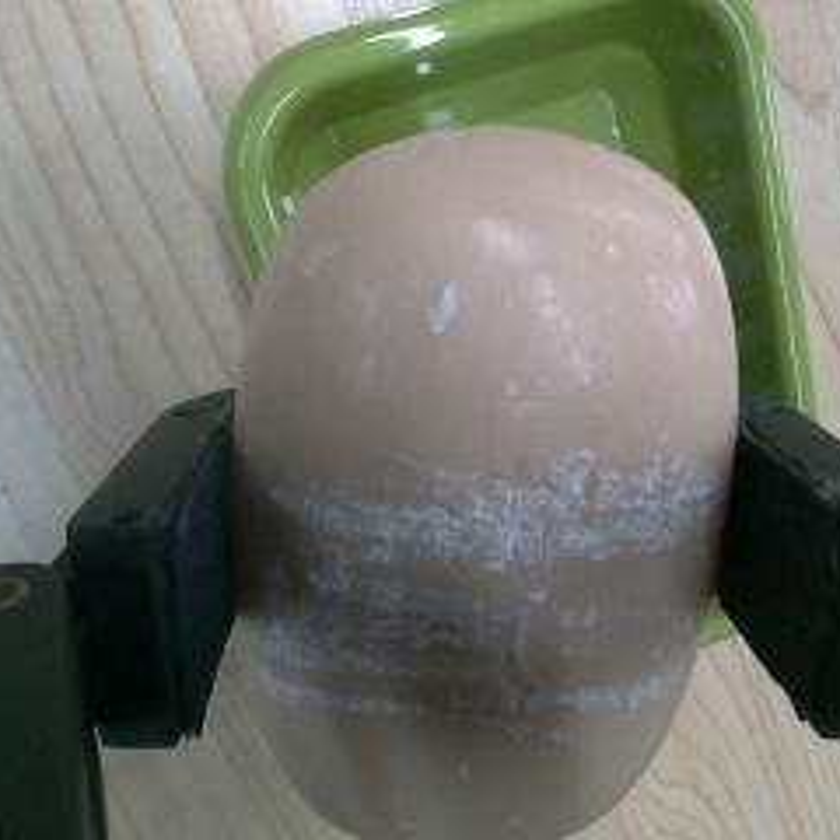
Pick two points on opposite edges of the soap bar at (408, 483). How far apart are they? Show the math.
Actual size ≈ 5.3 cm
Edge pixels: (232, 483), (726, 483)
Size in pixels = 726 - 232 = 494 px
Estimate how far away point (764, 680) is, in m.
0.210
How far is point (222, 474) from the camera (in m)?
0.083
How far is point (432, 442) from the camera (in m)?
0.070
